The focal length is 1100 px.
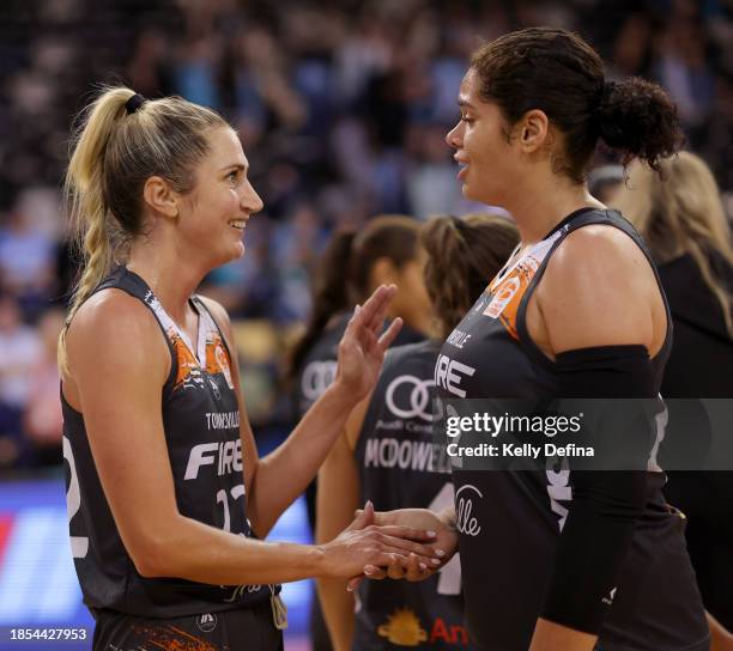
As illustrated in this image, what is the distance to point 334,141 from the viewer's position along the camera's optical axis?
436 inches

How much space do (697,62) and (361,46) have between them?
3.59 m

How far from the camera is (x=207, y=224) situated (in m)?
2.43

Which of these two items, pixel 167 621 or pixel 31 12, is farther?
pixel 31 12

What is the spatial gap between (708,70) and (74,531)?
1082 cm

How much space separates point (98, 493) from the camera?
7.62 ft

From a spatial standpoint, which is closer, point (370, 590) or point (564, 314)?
point (564, 314)

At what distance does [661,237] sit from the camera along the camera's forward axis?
3.32m

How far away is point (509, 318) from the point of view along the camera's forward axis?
2.18 m

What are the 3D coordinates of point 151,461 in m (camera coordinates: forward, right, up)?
(2.16, -0.42, -0.27)

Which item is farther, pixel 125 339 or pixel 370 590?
pixel 370 590

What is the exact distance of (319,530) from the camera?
10.8ft

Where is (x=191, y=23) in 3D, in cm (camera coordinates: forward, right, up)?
(1133, -181, 313)

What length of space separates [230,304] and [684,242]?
21.0ft

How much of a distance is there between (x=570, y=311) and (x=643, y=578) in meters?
0.59

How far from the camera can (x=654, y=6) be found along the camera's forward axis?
40.0 feet

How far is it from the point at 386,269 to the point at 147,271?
174cm

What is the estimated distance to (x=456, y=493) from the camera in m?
2.39

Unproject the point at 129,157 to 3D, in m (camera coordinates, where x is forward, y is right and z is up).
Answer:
(2.44, -0.53, 0.37)

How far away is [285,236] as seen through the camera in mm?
10125

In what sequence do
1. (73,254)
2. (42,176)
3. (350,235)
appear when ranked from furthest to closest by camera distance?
(42,176) > (350,235) > (73,254)

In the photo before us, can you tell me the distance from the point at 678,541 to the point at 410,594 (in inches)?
37.1

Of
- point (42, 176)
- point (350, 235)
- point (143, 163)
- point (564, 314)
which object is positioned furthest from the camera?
point (42, 176)
